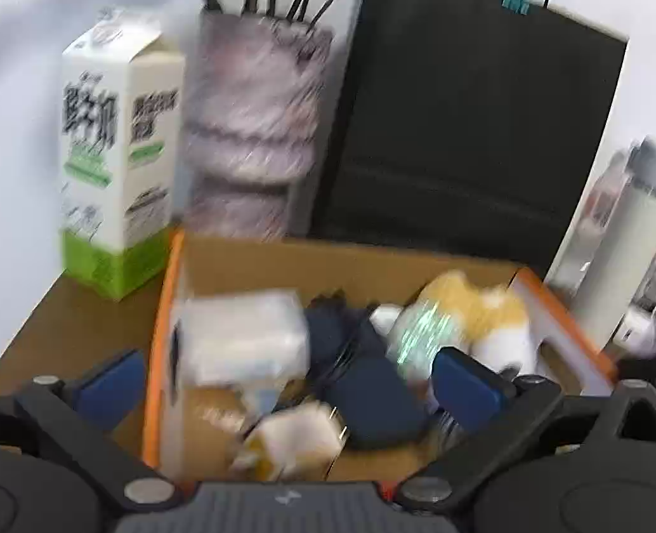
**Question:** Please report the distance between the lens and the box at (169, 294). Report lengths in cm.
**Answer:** About 28.5 centimeters.

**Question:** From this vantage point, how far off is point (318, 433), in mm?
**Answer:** About 252 millimeters.

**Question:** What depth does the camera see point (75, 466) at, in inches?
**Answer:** About 2.5 inches.

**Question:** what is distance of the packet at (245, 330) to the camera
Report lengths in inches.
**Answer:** About 12.2 inches.

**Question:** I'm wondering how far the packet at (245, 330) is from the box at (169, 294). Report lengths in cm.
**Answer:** About 5.7 centimeters.

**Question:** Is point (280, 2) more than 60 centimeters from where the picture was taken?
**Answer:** Nope.

